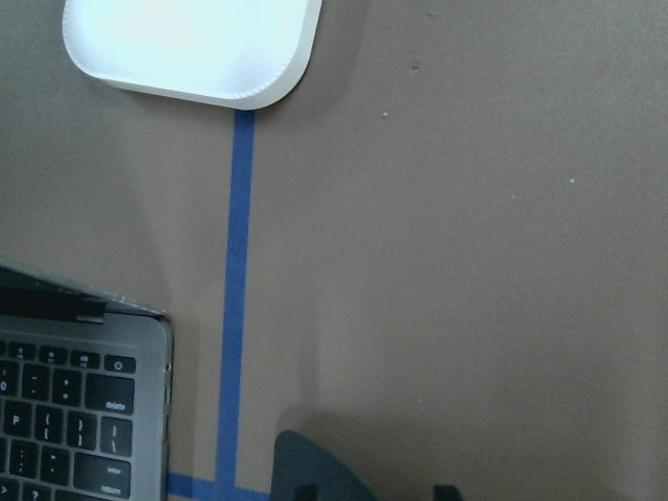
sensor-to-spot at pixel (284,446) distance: 20 centimetres
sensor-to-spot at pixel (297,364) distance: 20 centimetres
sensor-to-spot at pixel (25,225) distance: 25 centimetres
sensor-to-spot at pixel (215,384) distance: 21 centimetres
